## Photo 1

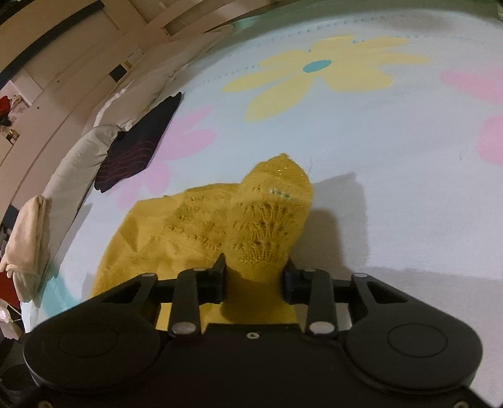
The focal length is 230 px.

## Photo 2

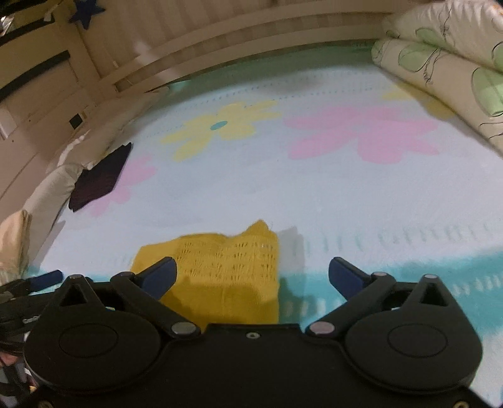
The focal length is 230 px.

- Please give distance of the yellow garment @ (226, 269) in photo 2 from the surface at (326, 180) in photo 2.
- 19.5 cm
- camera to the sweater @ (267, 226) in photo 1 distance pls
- 11.1 cm
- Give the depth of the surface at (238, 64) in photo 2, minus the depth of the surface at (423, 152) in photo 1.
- 78.7 cm
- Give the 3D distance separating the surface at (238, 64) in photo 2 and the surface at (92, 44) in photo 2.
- 89.0 cm
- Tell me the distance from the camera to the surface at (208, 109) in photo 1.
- 37.7 cm
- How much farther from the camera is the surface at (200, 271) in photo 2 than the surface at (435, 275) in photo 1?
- 14.0 cm
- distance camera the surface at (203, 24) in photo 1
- 75.2 cm
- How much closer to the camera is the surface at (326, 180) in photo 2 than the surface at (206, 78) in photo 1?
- 16.0 cm
